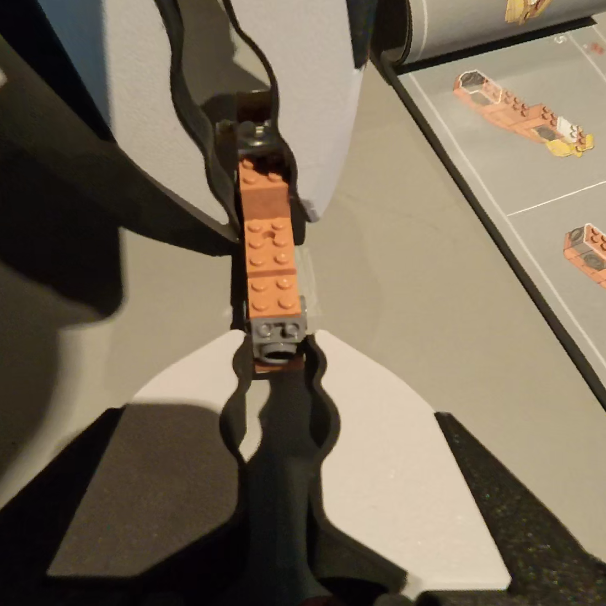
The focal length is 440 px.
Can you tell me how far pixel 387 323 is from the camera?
0.178 meters

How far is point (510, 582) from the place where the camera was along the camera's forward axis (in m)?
0.060

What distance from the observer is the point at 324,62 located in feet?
0.413

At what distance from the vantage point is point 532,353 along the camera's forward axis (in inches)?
7.13

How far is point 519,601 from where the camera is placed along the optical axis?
57 millimetres

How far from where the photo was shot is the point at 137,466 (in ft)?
0.247

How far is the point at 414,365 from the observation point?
0.561ft

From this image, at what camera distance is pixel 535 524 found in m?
0.069

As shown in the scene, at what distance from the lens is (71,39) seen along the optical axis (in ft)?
0.385

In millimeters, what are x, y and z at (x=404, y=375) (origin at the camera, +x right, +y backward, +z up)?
(38, -169, -31)

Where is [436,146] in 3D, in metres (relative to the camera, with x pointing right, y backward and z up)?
(0.060, -0.222, 0.067)
